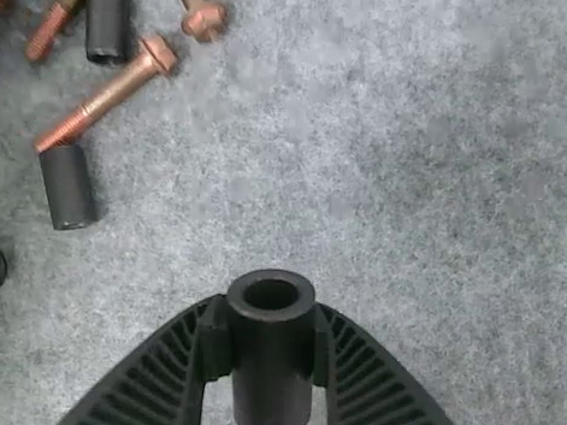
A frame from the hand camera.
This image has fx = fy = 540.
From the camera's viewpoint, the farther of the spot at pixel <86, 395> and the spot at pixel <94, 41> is the spot at pixel <94, 41>.
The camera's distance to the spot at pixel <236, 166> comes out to twenty-four centimetres.
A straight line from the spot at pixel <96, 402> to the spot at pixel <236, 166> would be sixteen centimetres long.
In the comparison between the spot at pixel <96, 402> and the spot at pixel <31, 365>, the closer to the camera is the spot at pixel <96, 402>.
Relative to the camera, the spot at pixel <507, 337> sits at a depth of twenty-three centimetres.
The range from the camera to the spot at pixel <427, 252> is twenty-three centimetres.
